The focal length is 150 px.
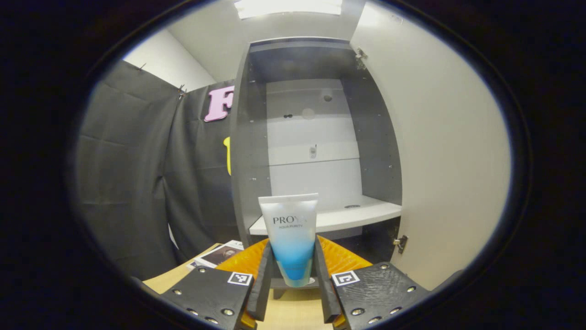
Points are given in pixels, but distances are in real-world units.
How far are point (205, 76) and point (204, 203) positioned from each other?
2.280 metres

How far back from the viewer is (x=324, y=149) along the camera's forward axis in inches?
22.30

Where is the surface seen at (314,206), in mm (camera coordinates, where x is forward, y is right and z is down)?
(120, 20, 38)

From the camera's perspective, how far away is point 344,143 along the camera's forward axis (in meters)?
0.563

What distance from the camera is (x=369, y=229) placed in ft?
1.462

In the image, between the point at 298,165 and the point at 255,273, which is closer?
the point at 255,273

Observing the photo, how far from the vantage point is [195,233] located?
0.754 m

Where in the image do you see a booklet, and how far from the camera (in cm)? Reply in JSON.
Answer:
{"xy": [218, 254], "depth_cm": 45.5}

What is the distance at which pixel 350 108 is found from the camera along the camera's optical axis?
0.554 metres

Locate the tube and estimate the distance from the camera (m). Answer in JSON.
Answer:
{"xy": [290, 238], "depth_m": 0.114}

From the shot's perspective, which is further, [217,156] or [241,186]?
[217,156]

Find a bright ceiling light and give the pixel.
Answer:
(289, 6)

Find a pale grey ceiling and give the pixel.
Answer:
(219, 32)

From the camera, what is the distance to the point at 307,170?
1.843 feet

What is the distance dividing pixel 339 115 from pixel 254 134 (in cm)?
39.5

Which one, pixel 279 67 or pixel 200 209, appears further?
pixel 200 209

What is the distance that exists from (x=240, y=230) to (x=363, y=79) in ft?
1.980

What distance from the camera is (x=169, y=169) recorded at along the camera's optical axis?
0.757 metres

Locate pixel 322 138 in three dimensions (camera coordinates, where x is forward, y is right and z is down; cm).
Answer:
(57.3, 12.7, -12.9)

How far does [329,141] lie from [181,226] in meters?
1.120

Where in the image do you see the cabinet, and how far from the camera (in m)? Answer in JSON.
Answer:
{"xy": [316, 137], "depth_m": 0.575}

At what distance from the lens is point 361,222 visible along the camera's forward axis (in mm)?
259
